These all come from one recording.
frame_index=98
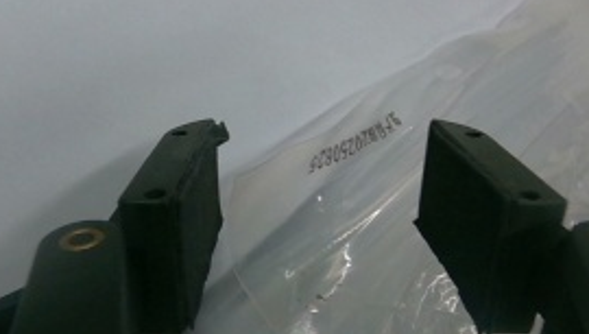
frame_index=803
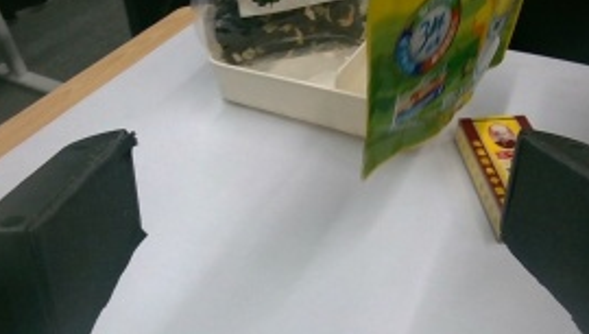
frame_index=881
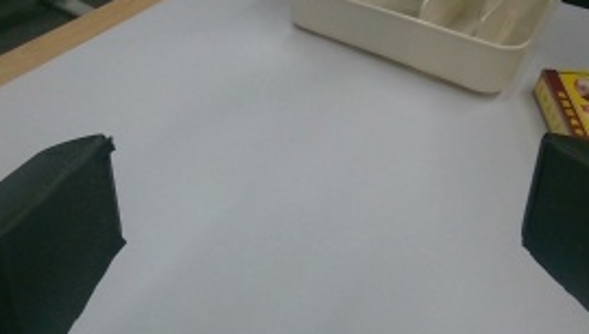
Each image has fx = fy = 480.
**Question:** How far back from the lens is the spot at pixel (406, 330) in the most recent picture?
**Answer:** 25.3 cm

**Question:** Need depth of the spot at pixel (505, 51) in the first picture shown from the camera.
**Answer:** 18.7 cm

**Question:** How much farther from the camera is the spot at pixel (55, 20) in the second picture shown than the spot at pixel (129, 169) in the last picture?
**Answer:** 186.0 cm

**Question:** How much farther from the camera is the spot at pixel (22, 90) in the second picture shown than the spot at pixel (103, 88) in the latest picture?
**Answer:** 138.9 cm

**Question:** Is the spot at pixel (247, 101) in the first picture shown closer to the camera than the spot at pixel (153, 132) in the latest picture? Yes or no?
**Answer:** yes

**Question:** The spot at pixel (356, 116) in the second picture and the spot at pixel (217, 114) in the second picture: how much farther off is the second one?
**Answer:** 6.4 cm

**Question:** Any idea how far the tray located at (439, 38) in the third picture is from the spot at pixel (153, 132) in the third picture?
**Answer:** 23.5 cm

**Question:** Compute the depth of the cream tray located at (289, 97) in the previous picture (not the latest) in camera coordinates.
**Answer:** 43.2 cm

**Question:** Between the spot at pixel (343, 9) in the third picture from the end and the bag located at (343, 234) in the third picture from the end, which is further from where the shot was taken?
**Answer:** the spot at pixel (343, 9) in the third picture from the end

